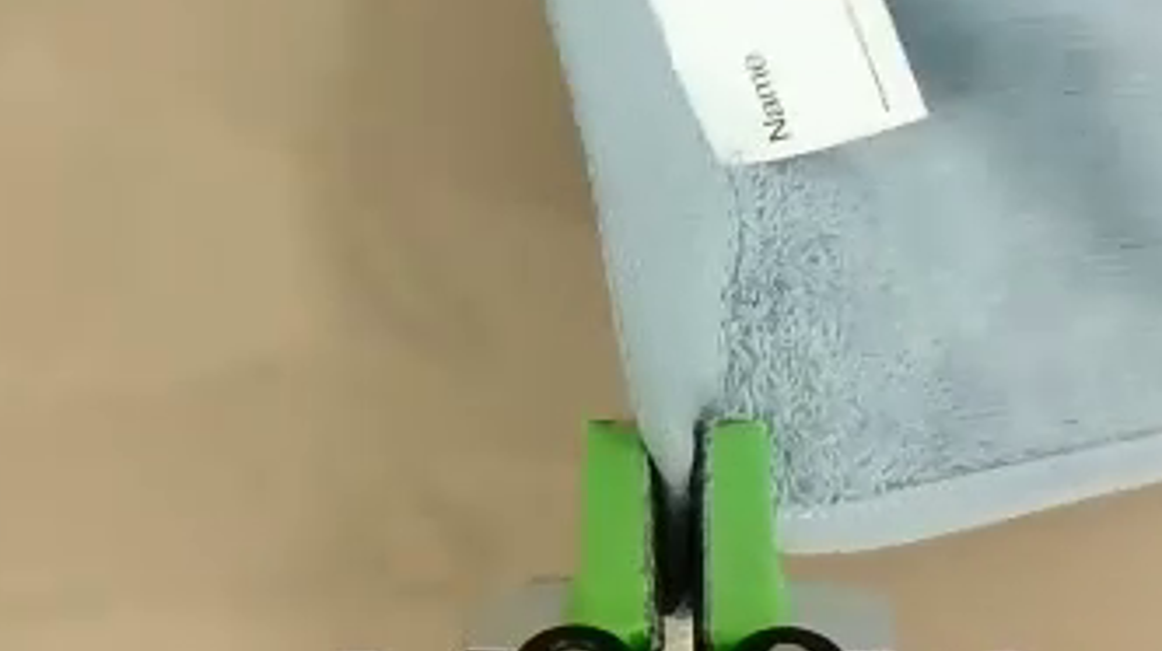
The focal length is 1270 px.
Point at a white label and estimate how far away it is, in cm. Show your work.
Pixel: (785, 43)
Edges: (677, 74), (885, 1)
Size in the image = √((885 - 677)² + (74 - 1)²) = 220 px
Real size ≈ 3.3 cm
Depth = focal length · real size / size in the image = 1270 · 3.3 / 220 = 19.1 cm
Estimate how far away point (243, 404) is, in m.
0.20
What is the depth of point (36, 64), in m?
0.18
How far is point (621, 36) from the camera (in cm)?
17.1
